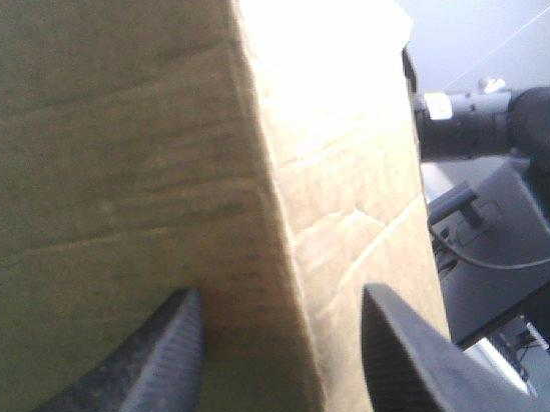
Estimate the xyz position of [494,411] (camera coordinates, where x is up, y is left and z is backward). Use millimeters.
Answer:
(-27, -29, -67)

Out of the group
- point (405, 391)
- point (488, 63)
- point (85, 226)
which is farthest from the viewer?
point (488, 63)

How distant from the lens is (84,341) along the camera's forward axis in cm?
13.3

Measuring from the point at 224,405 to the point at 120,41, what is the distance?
0.290 feet

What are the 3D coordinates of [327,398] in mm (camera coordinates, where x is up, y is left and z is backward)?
(-45, -12, -117)

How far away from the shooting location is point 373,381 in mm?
110

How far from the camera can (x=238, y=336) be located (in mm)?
116

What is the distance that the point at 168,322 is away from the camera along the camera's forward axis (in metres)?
0.10

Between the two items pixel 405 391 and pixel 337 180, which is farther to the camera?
pixel 337 180

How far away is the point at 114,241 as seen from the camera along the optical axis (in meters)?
0.12

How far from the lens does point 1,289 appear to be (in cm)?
13.8

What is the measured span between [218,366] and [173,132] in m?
0.06

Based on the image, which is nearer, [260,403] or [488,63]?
[260,403]

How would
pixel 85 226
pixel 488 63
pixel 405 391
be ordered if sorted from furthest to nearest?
1. pixel 488 63
2. pixel 85 226
3. pixel 405 391

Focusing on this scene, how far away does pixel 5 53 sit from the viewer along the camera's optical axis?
0.12m

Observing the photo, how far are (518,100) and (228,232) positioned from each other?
42.9cm

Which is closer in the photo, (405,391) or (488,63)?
(405,391)

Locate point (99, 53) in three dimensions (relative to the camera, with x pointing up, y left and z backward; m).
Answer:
(0.034, 0.038, -0.108)

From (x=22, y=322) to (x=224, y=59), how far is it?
0.09 metres

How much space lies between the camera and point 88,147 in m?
0.12

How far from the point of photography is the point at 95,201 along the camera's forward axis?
119mm

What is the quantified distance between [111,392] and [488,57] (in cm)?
172.7

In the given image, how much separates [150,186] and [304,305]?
0.144 ft
